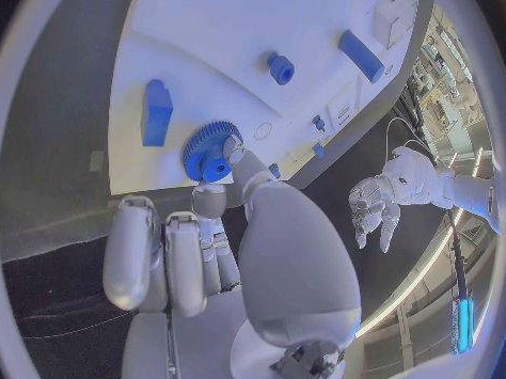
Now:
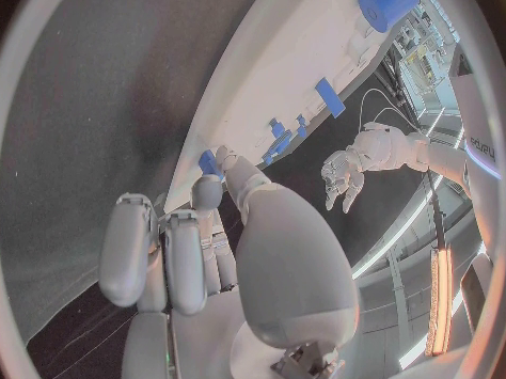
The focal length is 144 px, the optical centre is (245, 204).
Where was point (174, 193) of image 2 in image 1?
[118, 158]
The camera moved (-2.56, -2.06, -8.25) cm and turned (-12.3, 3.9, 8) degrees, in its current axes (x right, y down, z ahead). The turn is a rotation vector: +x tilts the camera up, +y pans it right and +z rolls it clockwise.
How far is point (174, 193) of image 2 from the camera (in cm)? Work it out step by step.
In image 1: (118, 158)
Lens distortion: too large to triangulate
Estimated depth ≈ 15.2 cm
